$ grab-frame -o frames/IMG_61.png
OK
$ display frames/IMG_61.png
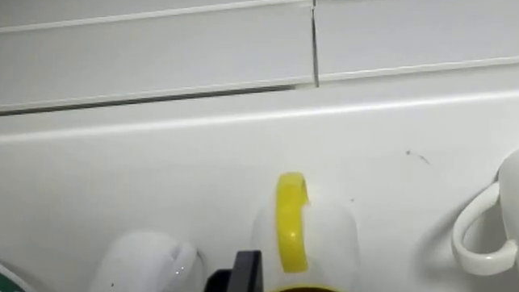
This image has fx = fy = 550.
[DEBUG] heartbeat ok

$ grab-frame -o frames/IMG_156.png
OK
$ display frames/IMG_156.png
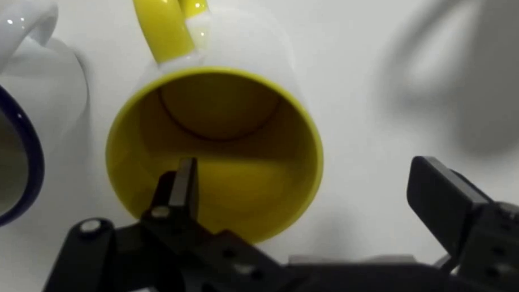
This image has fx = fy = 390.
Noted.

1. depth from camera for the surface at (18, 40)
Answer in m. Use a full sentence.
From the viewpoint of this photo, the surface at (18, 40) is 0.147 m away.
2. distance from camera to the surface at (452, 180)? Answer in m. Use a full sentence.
In this image, the depth of the surface at (452, 180) is roughly 0.139 m.
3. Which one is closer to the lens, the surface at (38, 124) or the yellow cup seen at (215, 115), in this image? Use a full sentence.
Of the surface at (38, 124) and the yellow cup seen at (215, 115), the camera is closer to the surface at (38, 124).
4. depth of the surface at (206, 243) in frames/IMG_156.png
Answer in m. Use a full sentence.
The surface at (206, 243) in frames/IMG_156.png is at a depth of 0.096 m.
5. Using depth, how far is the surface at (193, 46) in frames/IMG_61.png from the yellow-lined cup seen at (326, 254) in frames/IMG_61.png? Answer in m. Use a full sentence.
The straight-line distance between the surface at (193, 46) in frames/IMG_61.png and the yellow-lined cup seen at (326, 254) in frames/IMG_61.png is 0.244 m.
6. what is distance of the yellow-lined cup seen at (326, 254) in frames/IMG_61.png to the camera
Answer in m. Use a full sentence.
Along the camera's viewing axis, the yellow-lined cup seen at (326, 254) in frames/IMG_61.png is 0.345 m out.
